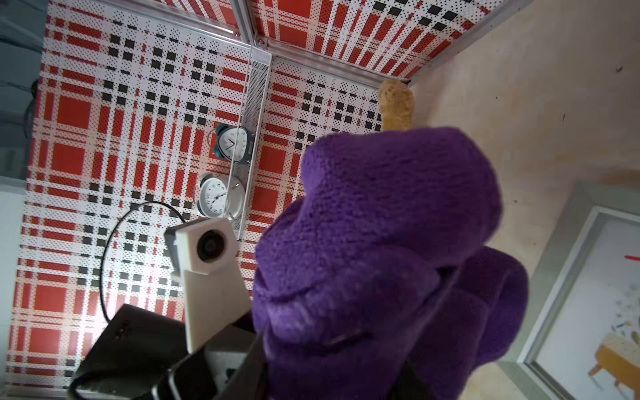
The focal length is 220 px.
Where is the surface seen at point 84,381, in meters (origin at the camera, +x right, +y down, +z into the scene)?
(-0.172, 0.124, 0.163)

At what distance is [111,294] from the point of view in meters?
0.666

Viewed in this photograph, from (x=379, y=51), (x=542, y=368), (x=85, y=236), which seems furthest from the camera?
(x=85, y=236)

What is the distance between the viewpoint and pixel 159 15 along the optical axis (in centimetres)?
59.2

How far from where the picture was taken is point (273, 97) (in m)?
0.665

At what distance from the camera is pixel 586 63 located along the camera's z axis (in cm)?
23.6

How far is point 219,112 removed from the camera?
0.648 meters

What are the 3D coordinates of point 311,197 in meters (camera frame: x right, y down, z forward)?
(-0.002, 0.000, 0.063)

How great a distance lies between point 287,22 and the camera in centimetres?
54.5

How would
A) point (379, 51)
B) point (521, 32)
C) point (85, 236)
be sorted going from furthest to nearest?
point (85, 236), point (379, 51), point (521, 32)

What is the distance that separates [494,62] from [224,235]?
46.0 cm

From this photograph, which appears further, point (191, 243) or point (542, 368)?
point (542, 368)

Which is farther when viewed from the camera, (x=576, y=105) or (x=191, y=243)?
(x=576, y=105)

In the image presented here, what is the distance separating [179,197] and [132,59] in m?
0.361

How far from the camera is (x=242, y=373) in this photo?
2.51 inches

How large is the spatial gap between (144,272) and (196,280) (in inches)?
27.46

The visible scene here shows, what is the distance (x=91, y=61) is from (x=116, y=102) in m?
0.105

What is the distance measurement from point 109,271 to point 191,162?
0.385 metres

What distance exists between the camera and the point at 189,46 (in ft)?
2.025

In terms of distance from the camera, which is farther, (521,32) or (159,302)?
(159,302)

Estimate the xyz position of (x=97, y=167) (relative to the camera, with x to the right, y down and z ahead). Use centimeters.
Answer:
(-62.0, -8.0, 62.3)

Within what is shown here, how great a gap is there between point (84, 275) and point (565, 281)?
102.8cm

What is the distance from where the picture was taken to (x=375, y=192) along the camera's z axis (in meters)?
0.057
